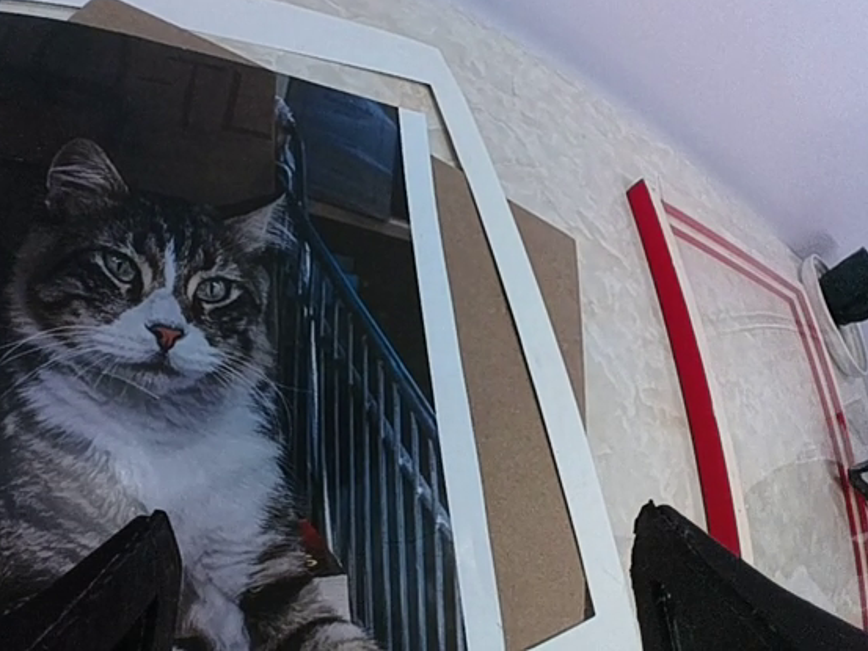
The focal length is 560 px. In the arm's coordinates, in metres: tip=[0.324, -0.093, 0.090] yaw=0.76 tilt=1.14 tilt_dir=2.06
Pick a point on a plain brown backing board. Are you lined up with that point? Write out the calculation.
Plain brown backing board: at (536, 549)
Spot straight below the gripper: (271, 572)
Offset right in the image ≈ 0.109 m
Offset up in the image ≈ 0.011 m
Image right, in the arm's axes = (cos(yaw), sin(yaw)) = (cos(0.76), sin(0.76)) = (0.725, 0.689)
Image up, in the arm's axes = (-sin(yaw), cos(yaw)) = (-0.689, 0.725)
Move = offset right × image right + offset up × image up = 0.109 × (0.725, 0.689) + 0.011 × (-0.689, 0.725) = (0.071, 0.083) m
Target = tip + move = (0.324, -0.093) + (0.071, 0.083) = (0.395, -0.010) m
Length of the move = √(0.071² + 0.083²) = 0.109 m
Lined up (within 0.02 m)? 0.109 ≥ 0.02, so no
